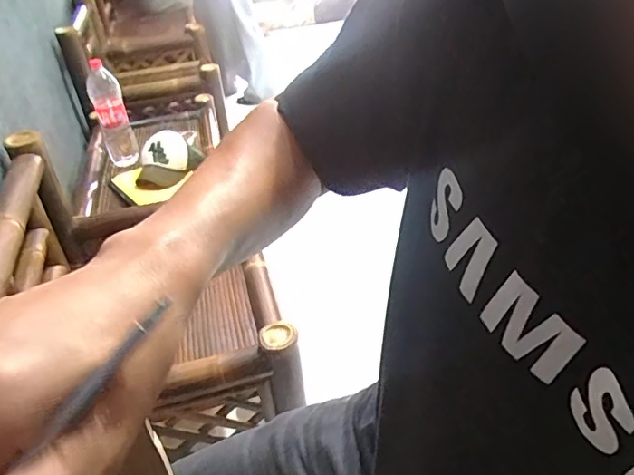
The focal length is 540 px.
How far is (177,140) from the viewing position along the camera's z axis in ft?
4.96

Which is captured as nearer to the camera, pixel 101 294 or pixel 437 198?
pixel 101 294

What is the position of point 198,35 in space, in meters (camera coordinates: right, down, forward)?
(-0.483, -0.823, 2.188)

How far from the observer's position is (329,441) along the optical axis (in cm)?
58.1

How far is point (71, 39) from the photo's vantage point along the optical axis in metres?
1.74

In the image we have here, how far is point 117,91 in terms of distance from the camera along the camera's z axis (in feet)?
4.95

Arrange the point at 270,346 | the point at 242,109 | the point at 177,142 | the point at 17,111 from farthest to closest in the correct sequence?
the point at 242,109
the point at 177,142
the point at 17,111
the point at 270,346

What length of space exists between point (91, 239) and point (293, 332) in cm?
59.9

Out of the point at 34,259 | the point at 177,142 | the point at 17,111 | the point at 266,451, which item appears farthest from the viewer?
the point at 177,142

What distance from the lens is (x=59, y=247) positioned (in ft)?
3.65

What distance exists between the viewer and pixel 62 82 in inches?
65.99

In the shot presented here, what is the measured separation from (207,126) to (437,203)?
150.4cm

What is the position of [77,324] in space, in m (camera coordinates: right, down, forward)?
(-0.085, 0.031, 0.190)

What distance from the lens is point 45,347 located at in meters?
0.18

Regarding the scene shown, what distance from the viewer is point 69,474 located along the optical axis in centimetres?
16.7

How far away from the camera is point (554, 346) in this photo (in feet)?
0.77

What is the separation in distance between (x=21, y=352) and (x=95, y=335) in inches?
0.94

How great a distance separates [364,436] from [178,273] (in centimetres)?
37.8

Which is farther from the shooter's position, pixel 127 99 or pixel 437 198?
pixel 127 99

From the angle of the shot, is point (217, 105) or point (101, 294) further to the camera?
point (217, 105)

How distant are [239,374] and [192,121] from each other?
112.1cm

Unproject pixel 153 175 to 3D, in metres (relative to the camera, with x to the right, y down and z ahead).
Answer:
(-0.435, -0.165, 1.427)

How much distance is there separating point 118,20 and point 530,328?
2.74m
